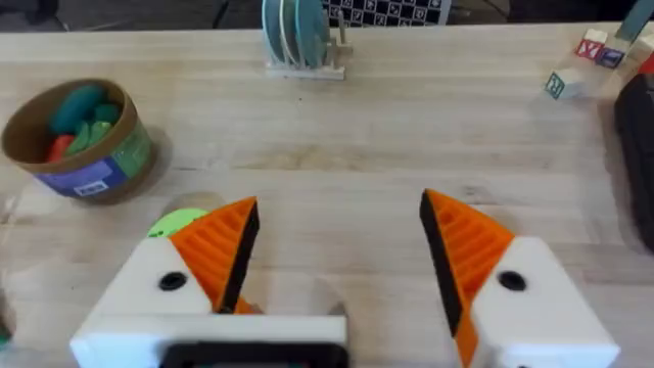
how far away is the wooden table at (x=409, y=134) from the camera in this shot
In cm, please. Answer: 51.0cm.
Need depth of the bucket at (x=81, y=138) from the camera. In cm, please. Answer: 41.6cm.
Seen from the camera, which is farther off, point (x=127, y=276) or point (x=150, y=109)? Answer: Point (x=150, y=109).
